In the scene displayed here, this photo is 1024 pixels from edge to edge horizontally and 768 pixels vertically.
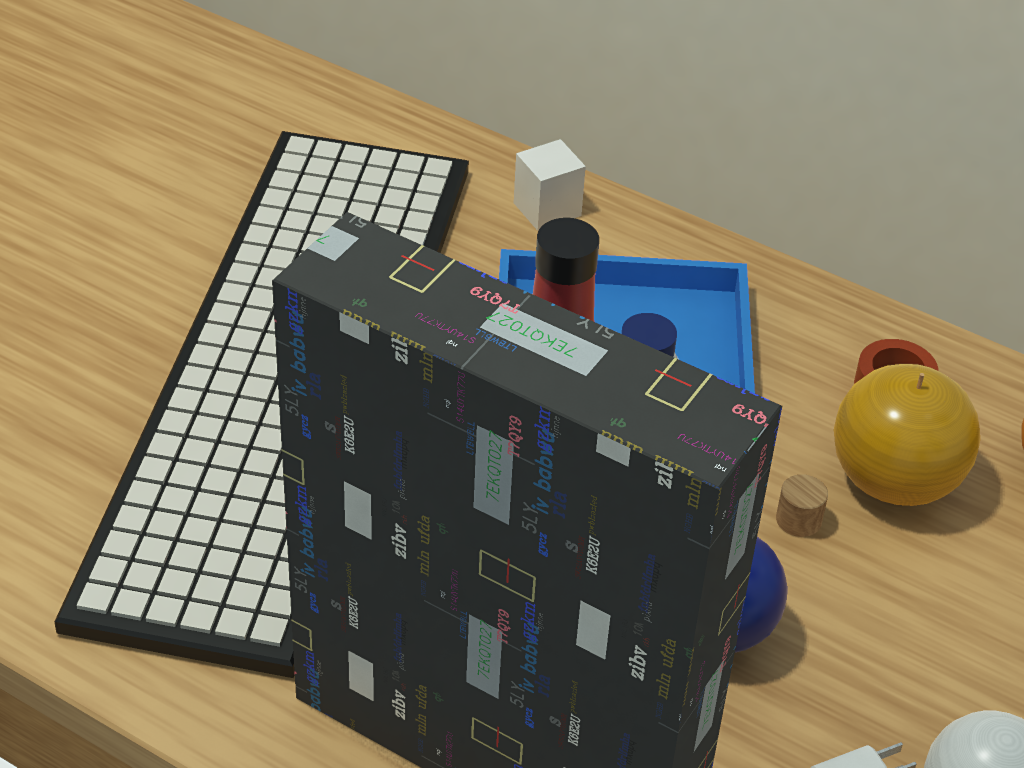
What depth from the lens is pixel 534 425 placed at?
80.1cm

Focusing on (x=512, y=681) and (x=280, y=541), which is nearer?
(x=512, y=681)

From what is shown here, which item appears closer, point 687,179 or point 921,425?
point 921,425

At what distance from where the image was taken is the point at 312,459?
2.956ft

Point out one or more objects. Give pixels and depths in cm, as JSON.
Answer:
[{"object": "keyboard", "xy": [219, 430], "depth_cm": 115.4}, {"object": "block", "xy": [549, 183], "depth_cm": 129.3}]

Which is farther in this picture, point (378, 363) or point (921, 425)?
point (921, 425)

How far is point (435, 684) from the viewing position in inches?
37.77

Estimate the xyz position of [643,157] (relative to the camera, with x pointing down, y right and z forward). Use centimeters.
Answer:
(-18.8, 10.9, 166.6)

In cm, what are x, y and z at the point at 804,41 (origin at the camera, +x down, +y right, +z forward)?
(-25.7, 22.0, 150.6)

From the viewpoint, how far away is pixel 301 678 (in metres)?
1.026

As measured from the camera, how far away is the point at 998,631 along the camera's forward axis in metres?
1.094

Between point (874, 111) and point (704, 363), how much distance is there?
37.3 centimetres

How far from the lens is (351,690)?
1006 millimetres

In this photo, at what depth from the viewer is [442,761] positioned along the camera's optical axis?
999 millimetres

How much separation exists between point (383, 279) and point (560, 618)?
6.56 inches

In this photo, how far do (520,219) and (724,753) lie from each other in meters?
0.432

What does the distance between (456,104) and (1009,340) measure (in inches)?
20.39

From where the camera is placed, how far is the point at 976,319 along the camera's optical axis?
5.167ft
